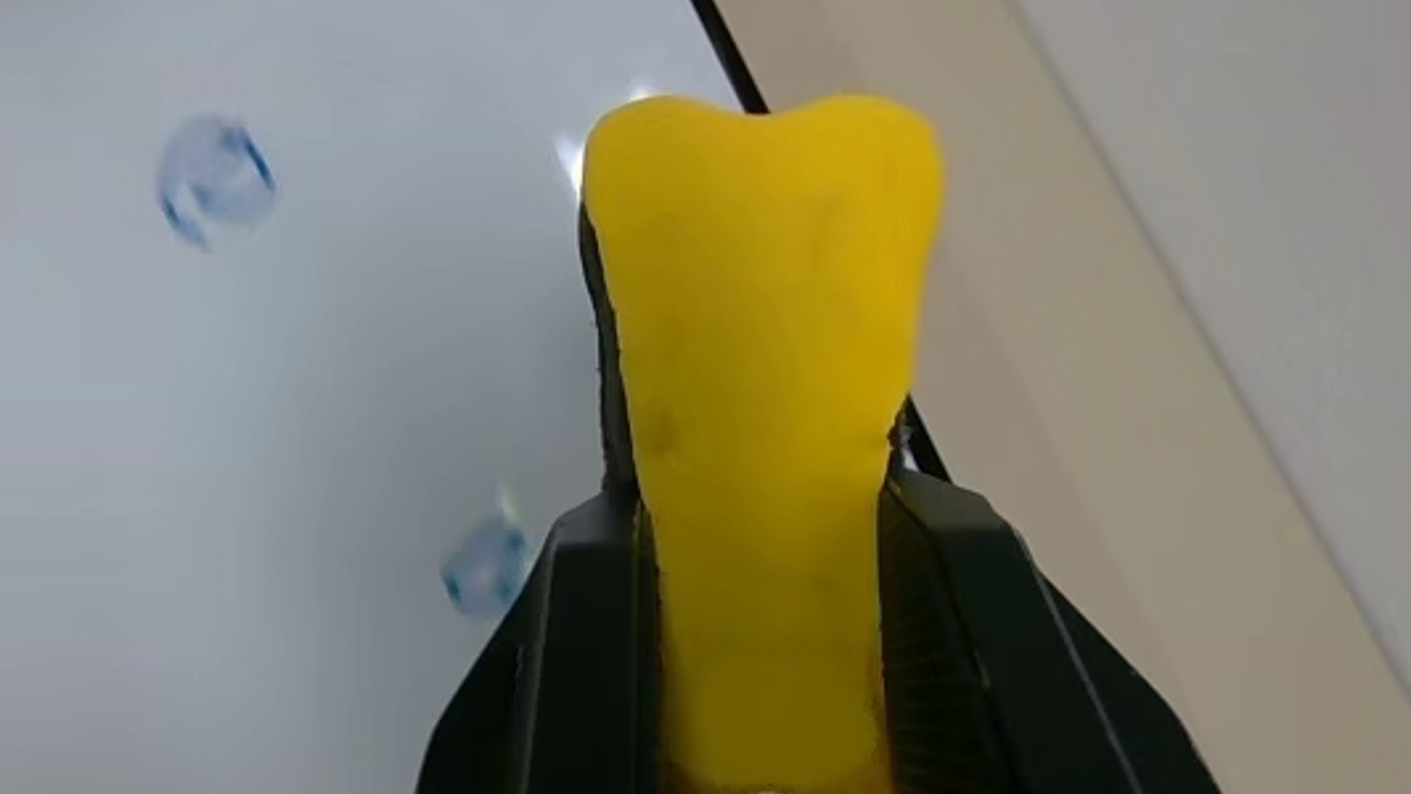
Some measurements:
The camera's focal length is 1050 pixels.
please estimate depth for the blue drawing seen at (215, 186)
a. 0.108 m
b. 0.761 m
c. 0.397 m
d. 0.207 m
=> d
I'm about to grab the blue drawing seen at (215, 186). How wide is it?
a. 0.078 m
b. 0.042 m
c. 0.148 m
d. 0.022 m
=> d
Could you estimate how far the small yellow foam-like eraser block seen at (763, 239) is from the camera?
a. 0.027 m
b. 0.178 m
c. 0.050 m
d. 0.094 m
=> d
